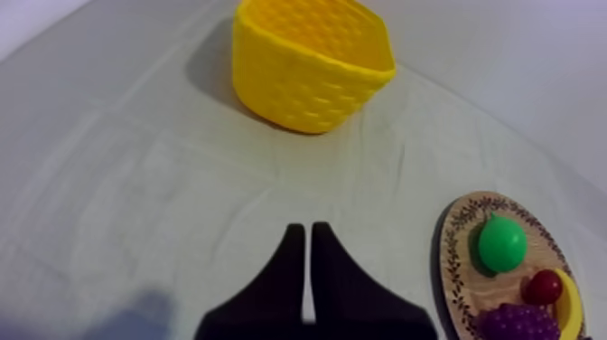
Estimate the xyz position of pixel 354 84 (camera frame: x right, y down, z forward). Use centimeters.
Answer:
(5.5, -9.4, 36.2)

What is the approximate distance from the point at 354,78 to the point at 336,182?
124 millimetres

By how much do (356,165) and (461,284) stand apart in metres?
0.20

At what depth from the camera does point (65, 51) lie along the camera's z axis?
381 mm

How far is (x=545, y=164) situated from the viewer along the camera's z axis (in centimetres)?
66.2

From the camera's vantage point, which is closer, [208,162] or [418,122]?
[208,162]

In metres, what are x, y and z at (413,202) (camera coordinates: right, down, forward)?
(0.140, 0.037, 0.428)

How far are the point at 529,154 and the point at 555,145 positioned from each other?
0.13m

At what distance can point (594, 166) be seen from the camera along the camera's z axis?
69.1 centimetres

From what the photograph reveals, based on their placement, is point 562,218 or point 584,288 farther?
point 562,218

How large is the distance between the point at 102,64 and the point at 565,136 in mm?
943

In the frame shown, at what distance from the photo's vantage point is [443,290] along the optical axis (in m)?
0.35

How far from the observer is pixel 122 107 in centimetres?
36.3

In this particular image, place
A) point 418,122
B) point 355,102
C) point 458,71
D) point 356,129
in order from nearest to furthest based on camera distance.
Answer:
1. point 355,102
2. point 356,129
3. point 418,122
4. point 458,71

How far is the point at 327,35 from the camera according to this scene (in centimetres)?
52.9

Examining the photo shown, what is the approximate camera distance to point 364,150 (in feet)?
1.53

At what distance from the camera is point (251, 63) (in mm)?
361

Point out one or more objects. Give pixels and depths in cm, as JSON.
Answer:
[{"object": "basket", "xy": [312, 64], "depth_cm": 33.6}, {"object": "pear", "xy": [501, 245], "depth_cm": 37.0}]
